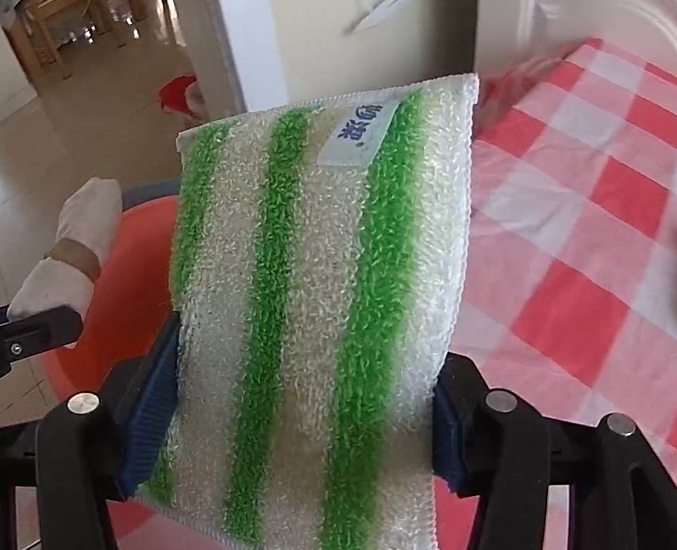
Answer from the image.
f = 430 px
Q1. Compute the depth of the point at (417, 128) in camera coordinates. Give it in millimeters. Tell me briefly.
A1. Approximately 91mm.

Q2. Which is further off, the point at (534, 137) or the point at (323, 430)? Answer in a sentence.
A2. The point at (534, 137) is farther.

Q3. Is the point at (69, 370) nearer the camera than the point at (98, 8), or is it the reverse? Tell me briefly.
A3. the point at (69, 370)

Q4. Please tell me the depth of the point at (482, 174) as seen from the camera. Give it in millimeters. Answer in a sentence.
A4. It's 268mm away.

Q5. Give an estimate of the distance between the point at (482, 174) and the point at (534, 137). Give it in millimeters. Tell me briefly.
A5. approx 63mm

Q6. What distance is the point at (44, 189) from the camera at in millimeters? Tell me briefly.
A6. 1229mm from the camera.

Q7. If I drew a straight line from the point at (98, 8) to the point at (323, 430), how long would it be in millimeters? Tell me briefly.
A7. roughly 2511mm

